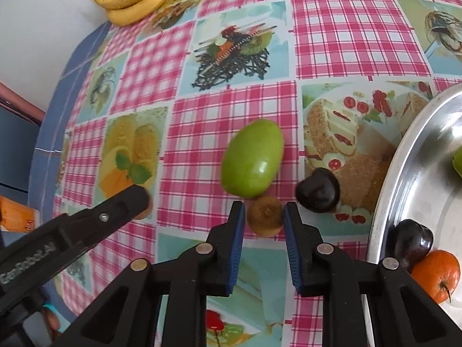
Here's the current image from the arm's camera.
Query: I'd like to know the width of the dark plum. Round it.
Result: ~3 centimeters
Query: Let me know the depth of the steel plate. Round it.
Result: ~10 centimeters
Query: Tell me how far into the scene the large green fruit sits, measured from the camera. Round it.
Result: ~13 centimeters
